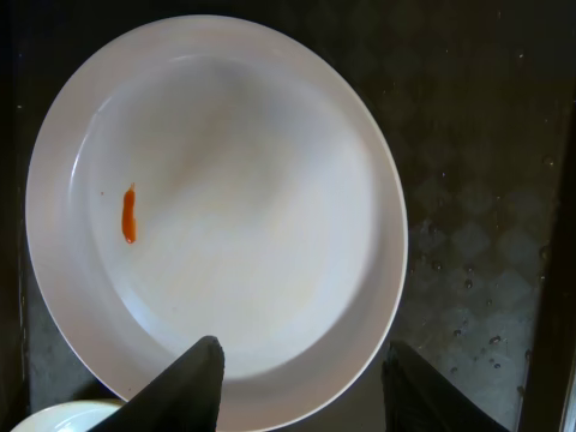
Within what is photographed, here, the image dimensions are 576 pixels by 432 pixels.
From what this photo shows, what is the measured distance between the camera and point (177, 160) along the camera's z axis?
0.648ft

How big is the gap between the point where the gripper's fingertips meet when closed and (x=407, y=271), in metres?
0.093

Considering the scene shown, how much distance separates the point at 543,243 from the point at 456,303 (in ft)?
0.140

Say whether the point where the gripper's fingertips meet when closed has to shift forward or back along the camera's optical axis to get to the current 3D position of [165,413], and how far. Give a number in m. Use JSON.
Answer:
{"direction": "back", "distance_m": 0.033}

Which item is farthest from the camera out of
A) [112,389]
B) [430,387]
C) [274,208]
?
[112,389]

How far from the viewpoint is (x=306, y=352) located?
189 mm

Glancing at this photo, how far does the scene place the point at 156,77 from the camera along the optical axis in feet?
0.639

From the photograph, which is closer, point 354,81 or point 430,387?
point 430,387

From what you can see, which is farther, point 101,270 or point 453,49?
point 101,270

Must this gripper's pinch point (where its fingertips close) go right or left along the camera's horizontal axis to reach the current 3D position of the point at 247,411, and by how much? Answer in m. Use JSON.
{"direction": "left", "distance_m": 0.023}

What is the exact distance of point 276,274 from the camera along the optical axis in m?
0.189

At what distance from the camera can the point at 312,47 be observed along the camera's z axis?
0.174 m

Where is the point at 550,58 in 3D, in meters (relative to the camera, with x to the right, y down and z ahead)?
(0.103, -0.062, 0.148)

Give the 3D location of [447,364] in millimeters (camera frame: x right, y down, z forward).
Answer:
(71, 66, 172)

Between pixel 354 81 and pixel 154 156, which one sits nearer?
pixel 354 81

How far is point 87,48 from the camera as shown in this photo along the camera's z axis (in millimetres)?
206

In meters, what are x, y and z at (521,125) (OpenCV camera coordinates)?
(0.095, -0.037, 0.153)

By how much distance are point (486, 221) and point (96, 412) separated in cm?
21.8

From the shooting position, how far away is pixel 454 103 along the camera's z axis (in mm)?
159

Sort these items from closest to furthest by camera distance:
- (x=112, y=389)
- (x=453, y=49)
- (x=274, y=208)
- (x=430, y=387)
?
(x=430, y=387) → (x=453, y=49) → (x=274, y=208) → (x=112, y=389)

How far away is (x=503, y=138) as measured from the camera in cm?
15.6

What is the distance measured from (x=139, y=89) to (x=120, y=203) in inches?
2.35

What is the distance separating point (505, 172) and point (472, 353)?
8.0 cm

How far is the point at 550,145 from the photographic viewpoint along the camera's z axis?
0.496ft

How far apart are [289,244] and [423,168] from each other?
69mm

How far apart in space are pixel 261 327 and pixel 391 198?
0.298 feet

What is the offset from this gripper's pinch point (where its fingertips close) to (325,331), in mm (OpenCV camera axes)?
(15, 21, 90)
